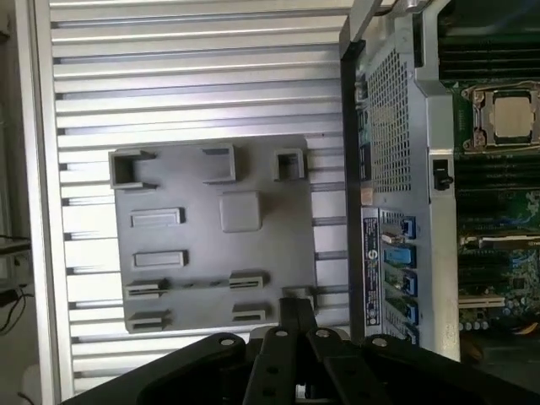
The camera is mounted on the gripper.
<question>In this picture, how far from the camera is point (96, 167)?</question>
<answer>Approximately 14.8 in.</answer>
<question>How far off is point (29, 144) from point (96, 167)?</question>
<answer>Approximately 3.1 in.</answer>
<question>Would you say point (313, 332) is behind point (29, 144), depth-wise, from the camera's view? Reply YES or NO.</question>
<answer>NO.</answer>
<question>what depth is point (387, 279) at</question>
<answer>Approximately 13.5 in.</answer>
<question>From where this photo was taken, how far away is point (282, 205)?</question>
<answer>Approximately 14.6 in.</answer>
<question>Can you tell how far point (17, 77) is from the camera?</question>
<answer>Approximately 47.6 in.</answer>
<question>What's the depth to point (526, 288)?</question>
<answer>Approximately 14.3 in.</answer>
